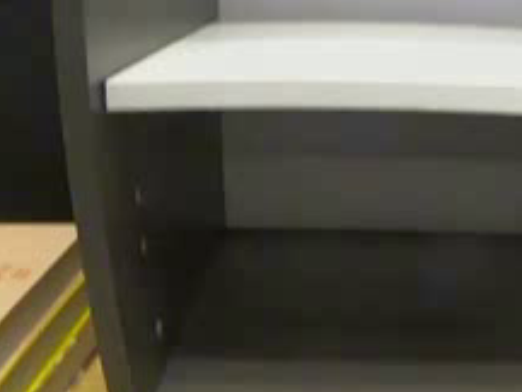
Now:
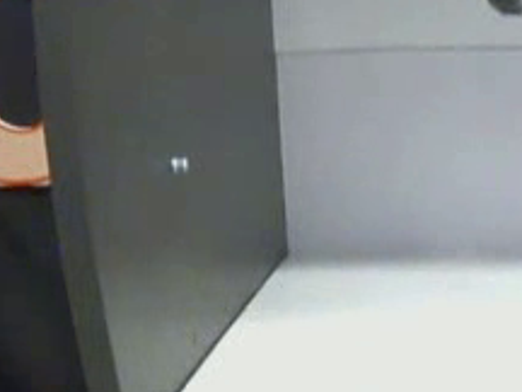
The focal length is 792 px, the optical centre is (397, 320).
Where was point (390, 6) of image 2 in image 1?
out of view
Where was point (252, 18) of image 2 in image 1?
out of view
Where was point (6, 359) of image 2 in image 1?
out of view
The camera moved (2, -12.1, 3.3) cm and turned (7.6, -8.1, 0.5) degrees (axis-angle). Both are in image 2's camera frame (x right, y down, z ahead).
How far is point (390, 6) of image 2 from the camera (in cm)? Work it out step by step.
In image 1: out of view, so can't triangulate
Depth ~ 50.4 cm
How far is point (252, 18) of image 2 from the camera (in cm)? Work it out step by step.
In image 1: out of view, so can't triangulate
Depth ~ 45.2 cm
